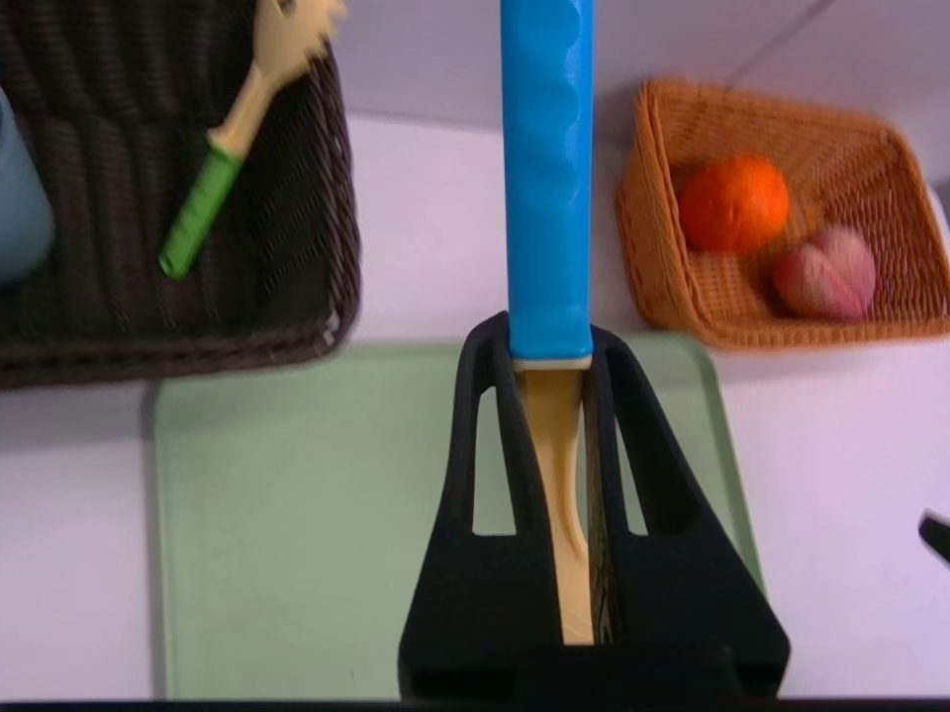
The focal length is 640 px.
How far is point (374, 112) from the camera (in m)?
0.44
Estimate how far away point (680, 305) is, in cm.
40.2
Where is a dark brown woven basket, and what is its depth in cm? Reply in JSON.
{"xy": [120, 70], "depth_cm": 33.1}
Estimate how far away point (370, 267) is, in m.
0.42
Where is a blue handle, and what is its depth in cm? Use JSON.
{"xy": [555, 290], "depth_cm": 10.5}
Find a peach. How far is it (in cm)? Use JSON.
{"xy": [823, 273], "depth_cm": 47.8}
